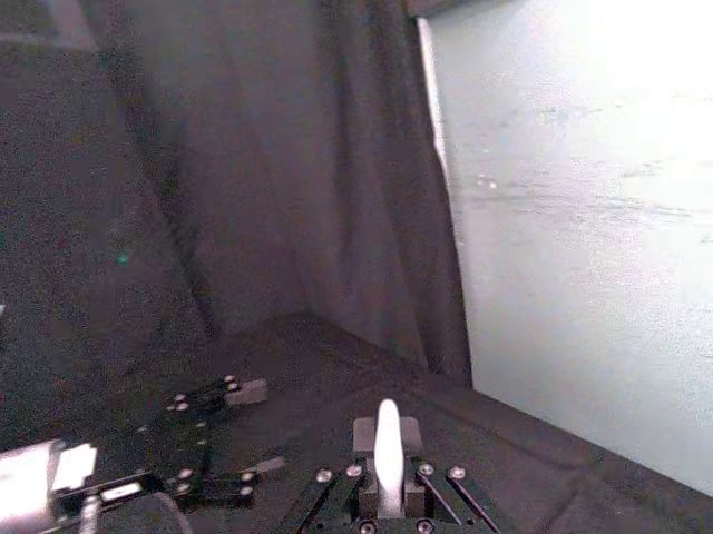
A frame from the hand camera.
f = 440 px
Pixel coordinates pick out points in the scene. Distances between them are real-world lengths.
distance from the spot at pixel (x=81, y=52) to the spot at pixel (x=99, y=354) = 45cm
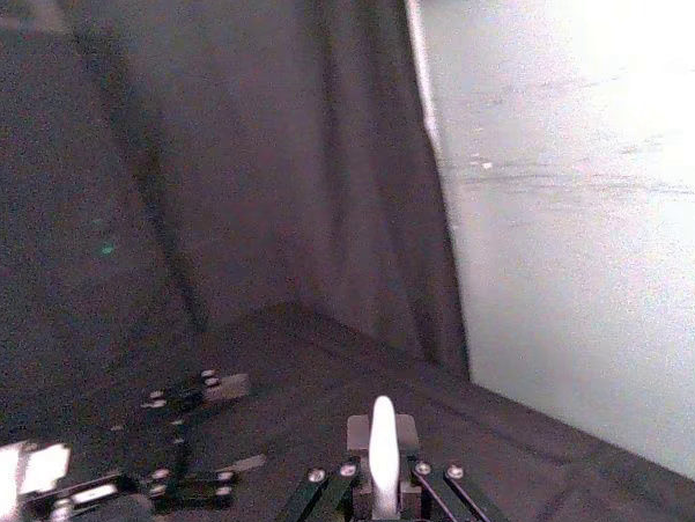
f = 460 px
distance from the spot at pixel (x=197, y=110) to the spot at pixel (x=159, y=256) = 24cm
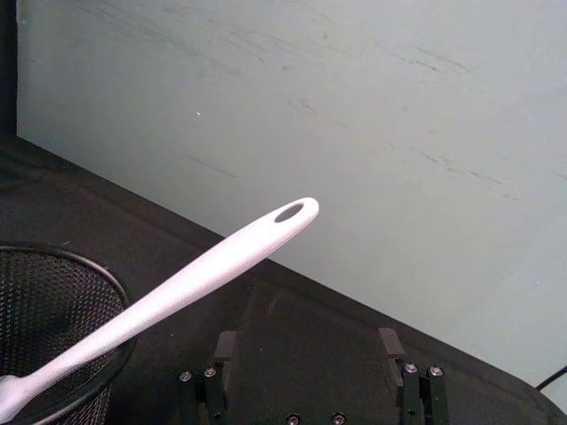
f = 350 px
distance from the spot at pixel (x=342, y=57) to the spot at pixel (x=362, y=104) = 8cm
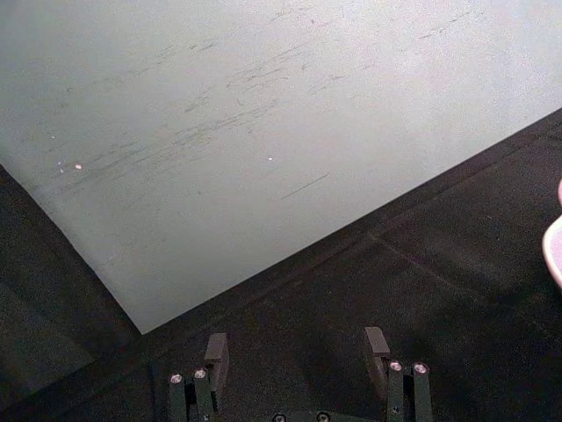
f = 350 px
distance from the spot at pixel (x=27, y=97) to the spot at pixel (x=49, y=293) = 32cm
